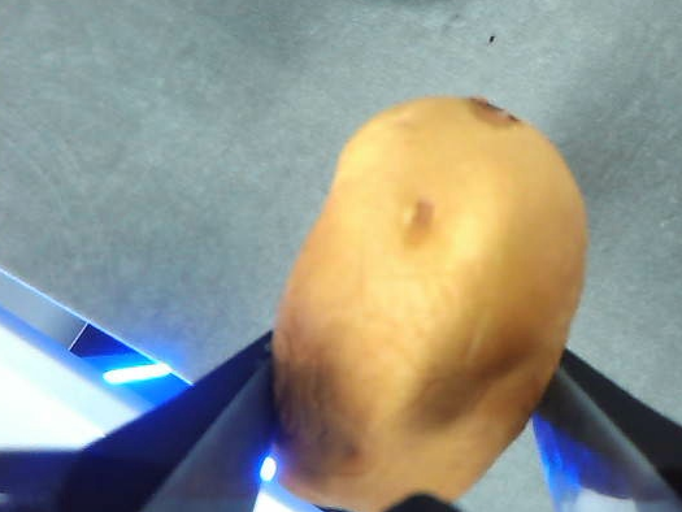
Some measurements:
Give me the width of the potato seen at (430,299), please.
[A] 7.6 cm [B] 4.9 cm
B
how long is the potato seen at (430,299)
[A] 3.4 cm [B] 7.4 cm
B
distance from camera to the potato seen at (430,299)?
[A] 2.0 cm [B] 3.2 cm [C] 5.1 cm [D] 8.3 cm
D
